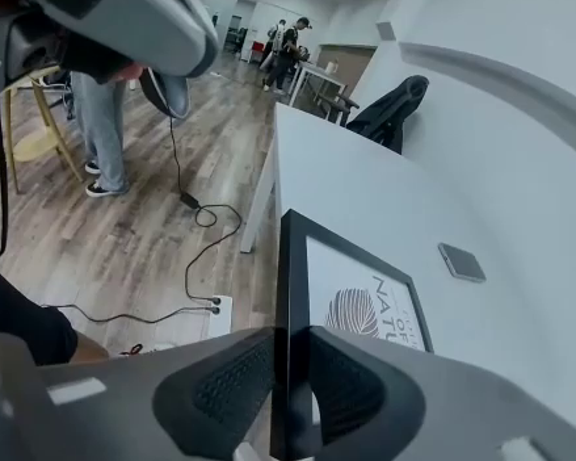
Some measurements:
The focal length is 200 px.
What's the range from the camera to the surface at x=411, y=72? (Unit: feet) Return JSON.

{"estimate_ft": 4.9}

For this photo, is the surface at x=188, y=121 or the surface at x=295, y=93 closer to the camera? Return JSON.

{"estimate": "surface at x=188, y=121"}

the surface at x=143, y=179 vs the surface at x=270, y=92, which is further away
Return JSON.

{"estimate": "surface at x=270, y=92"}

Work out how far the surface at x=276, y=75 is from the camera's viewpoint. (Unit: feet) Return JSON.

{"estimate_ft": 11.4}

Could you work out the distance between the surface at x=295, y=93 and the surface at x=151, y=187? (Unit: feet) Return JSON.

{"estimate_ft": 10.8}

